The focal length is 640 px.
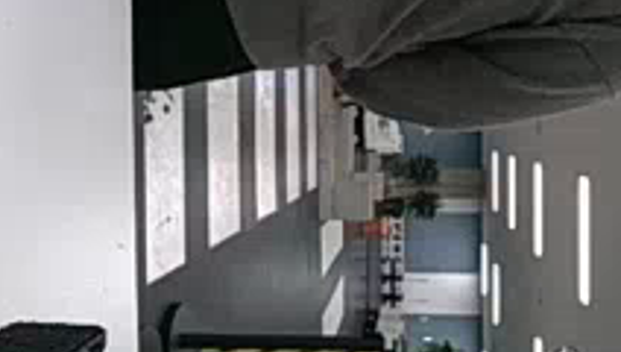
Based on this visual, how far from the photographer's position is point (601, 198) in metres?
5.63

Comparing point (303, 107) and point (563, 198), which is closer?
point (303, 107)

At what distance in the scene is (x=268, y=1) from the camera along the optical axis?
2.331ft

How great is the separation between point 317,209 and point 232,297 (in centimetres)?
289.7

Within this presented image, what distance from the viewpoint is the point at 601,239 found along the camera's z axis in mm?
5652

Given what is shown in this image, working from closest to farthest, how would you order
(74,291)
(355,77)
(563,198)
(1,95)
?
(1,95) → (74,291) → (355,77) → (563,198)

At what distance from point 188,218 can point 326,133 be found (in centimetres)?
397.6

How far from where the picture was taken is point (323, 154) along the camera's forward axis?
21.964 ft

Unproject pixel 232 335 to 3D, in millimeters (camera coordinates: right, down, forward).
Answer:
(-319, 660, 2713)

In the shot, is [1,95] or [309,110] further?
[309,110]

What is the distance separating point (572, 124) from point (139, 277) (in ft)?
18.02

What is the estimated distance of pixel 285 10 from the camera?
2.340 feet

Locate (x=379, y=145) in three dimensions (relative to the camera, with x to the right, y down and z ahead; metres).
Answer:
(1.022, -0.463, 9.354)

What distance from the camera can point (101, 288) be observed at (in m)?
0.58

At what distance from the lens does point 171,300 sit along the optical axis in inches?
107.52

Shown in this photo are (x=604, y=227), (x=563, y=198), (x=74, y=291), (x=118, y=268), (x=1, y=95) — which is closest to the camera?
(x=1, y=95)

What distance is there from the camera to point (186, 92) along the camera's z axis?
2.86 metres

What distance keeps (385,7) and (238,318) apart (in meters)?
3.24

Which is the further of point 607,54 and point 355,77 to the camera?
point 355,77

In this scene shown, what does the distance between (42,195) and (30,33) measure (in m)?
0.12

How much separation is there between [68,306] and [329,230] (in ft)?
22.24

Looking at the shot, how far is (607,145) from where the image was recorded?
5.39m

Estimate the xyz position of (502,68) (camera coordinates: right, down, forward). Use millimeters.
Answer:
(220, -123, 711)
